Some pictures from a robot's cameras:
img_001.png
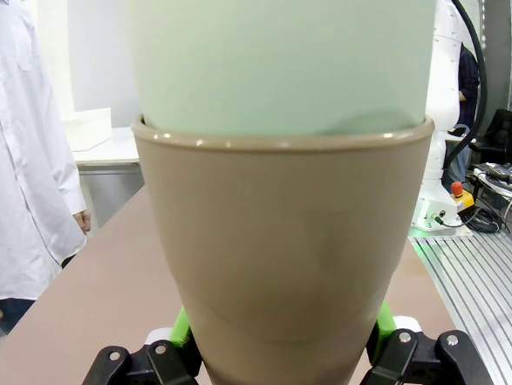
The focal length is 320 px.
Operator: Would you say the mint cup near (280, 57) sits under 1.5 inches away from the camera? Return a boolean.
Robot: False
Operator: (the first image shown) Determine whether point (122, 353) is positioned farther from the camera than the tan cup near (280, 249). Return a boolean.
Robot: True
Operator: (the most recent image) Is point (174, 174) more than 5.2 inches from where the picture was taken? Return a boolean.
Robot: False
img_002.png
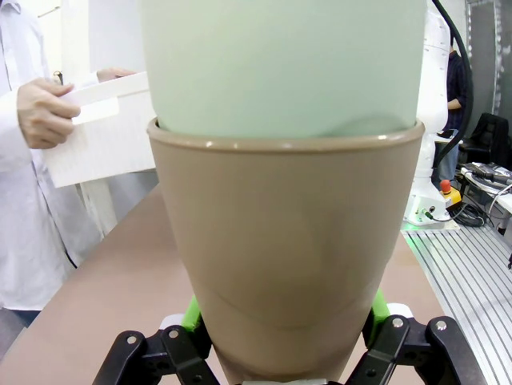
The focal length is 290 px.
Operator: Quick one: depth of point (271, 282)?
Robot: 2.6 inches.
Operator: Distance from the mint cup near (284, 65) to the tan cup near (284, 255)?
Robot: 1.5 inches.
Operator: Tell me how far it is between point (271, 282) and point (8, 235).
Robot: 24.2 inches.
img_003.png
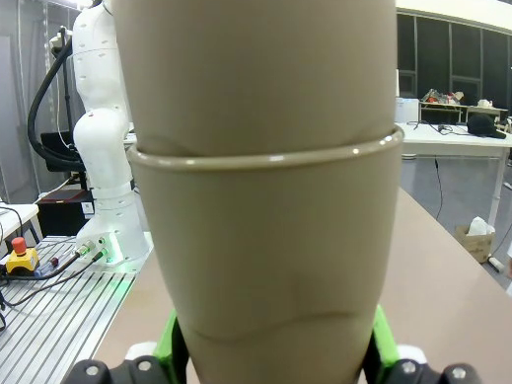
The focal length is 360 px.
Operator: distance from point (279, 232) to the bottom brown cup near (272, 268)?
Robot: 0.4 inches.
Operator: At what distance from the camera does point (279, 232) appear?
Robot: 2.8 inches.
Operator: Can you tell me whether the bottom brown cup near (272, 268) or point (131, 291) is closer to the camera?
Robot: The bottom brown cup near (272, 268).
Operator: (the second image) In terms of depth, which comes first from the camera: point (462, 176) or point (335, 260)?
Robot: Point (335, 260).
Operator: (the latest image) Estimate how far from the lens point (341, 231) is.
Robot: 2.9 inches.
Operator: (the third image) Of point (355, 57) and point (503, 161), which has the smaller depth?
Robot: Point (355, 57).
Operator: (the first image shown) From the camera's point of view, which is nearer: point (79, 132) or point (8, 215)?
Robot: Point (8, 215).
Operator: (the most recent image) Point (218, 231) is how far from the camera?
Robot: 2.8 inches.
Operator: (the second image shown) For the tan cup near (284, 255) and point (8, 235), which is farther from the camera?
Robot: Point (8, 235).
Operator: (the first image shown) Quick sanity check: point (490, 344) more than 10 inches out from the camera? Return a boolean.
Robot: True
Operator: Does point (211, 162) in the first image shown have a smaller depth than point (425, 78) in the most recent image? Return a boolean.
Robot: True
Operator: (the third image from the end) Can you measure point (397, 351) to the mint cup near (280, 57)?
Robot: 3.5 inches.
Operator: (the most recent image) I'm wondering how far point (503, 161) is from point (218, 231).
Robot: 97.4 inches.
